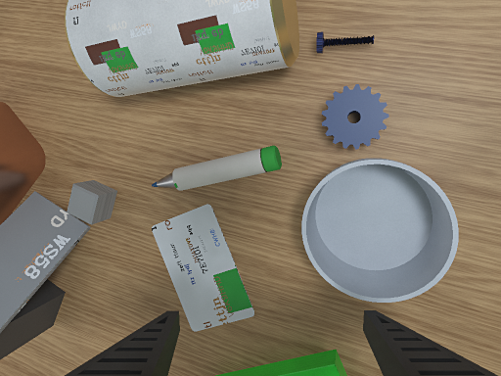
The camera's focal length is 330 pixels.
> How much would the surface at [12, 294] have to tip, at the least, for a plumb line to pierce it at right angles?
40 degrees
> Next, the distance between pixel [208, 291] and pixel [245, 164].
4 in
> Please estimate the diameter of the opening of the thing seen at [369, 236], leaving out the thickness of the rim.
3 in
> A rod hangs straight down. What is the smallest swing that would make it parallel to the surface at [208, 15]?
73 degrees
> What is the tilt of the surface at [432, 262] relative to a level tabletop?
88 degrees
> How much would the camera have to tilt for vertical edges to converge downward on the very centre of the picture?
19 degrees
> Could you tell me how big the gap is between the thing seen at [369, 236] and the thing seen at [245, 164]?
1 in
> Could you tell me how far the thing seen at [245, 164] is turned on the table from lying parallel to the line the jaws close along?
13 degrees
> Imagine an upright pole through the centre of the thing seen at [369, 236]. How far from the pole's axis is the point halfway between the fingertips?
2 in
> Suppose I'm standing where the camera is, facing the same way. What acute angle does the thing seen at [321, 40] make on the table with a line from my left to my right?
1 degree
